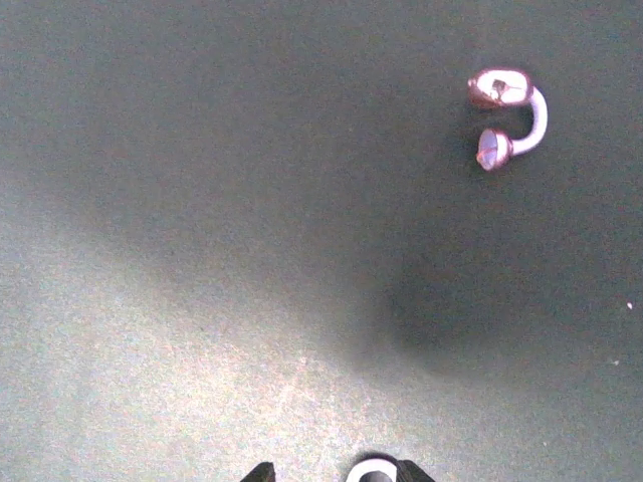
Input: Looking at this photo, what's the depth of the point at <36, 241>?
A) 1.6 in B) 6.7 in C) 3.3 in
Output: B)
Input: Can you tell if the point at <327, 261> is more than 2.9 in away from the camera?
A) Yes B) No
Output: A)
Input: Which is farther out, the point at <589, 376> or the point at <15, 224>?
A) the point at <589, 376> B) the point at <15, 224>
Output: B)
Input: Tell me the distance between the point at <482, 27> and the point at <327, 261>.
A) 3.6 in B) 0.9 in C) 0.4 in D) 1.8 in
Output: A)
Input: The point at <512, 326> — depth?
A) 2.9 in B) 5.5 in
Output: B)
